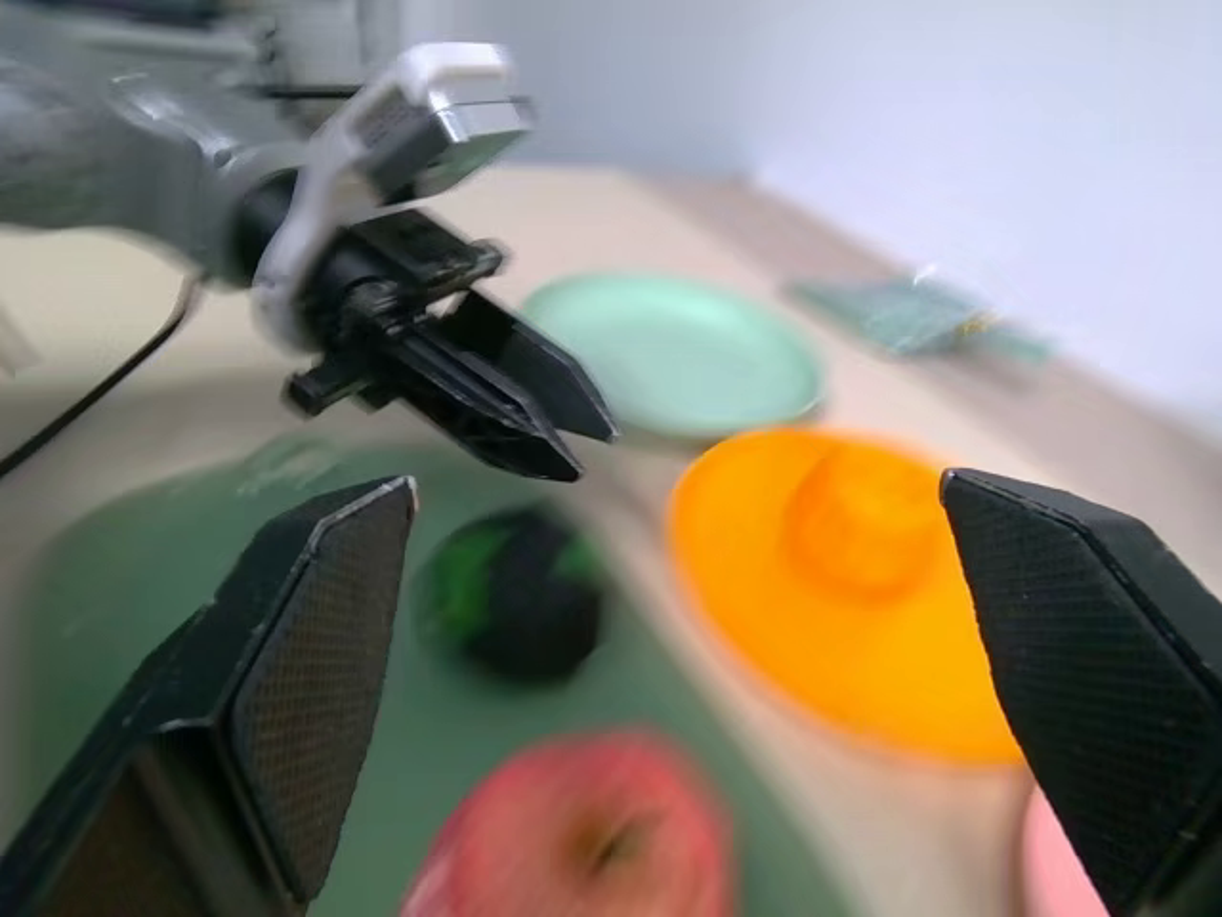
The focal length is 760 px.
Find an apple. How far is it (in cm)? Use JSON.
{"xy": [592, 826], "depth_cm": 16.1}
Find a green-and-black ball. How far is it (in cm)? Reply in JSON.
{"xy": [516, 583], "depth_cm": 23.3}
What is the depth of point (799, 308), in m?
0.604
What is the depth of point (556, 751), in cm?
17.5
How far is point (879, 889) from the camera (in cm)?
22.8
